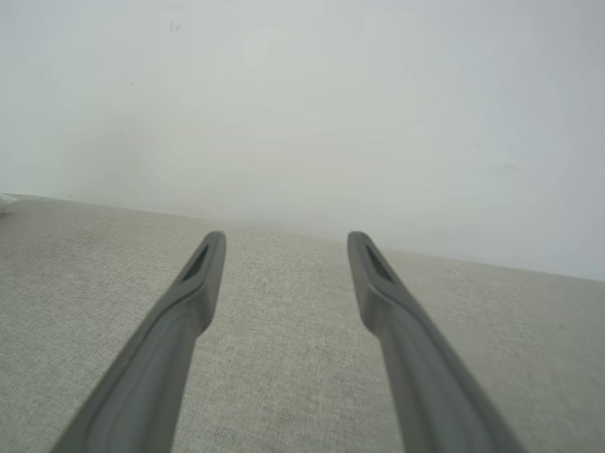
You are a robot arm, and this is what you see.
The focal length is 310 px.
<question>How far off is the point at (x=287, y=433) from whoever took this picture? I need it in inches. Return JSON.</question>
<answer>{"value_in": 6.7}</answer>
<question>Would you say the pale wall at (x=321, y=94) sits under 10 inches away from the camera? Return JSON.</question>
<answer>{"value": false}</answer>
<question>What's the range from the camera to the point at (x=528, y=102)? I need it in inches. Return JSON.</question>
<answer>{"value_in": 17.2}</answer>
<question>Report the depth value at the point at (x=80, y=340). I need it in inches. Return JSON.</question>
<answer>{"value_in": 8.3}</answer>
